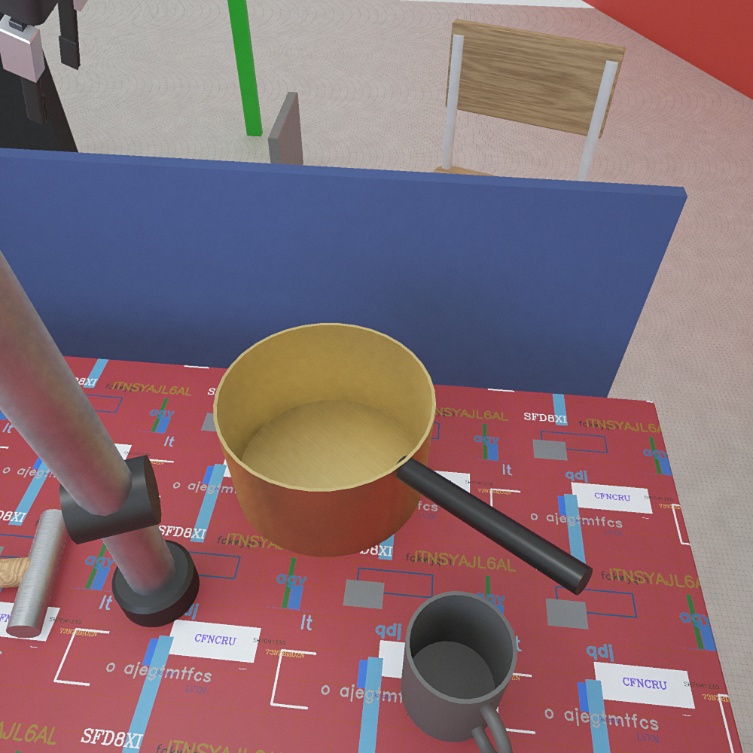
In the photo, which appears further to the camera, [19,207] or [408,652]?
[19,207]

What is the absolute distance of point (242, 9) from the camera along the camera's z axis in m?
2.582

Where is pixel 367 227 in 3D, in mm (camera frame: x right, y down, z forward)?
(-10, -179, 791)

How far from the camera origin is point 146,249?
33.38 inches

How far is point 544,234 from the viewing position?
0.774 m

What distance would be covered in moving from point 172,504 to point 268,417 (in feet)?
0.437

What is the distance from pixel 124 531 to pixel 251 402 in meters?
0.227

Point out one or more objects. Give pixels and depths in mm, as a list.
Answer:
- pot (347, 435): 703 mm

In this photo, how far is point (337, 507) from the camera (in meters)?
0.546

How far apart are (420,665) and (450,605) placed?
2.99 inches

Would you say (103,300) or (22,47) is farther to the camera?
(103,300)

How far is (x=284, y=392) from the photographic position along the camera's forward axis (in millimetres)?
706

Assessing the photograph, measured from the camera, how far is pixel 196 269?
865 mm

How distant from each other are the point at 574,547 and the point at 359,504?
8.63 inches

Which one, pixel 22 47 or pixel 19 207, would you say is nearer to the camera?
pixel 22 47

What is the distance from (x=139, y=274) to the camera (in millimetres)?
880

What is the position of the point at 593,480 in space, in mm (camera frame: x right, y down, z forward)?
(222, 107, 671)

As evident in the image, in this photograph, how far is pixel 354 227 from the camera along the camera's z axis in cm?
79.2
